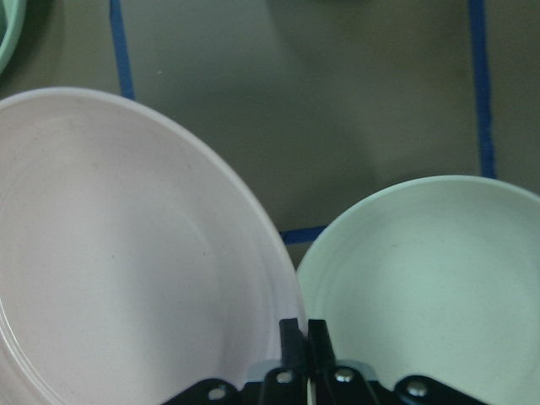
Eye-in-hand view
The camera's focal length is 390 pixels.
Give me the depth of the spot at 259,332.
approx. 15.7 centimetres

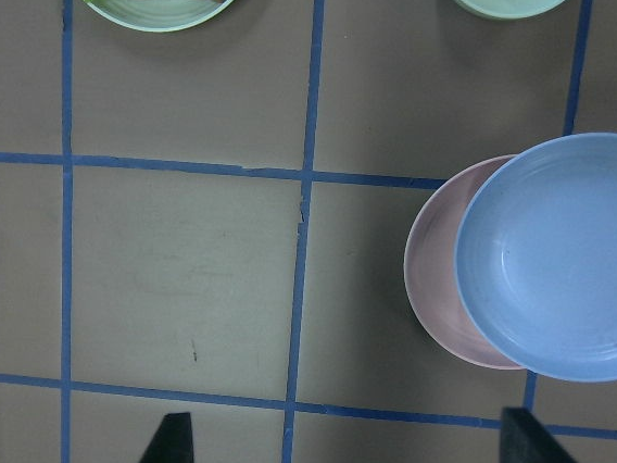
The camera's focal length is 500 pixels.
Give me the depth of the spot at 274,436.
approx. 52.6 centimetres

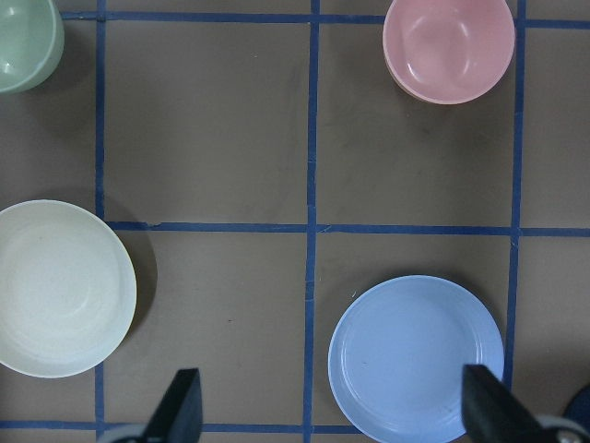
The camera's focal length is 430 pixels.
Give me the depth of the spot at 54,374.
approx. 47.9 centimetres

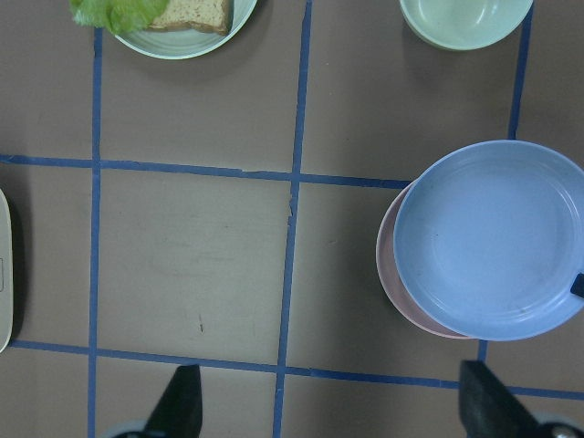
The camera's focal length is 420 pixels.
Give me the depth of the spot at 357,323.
approx. 51.4 centimetres

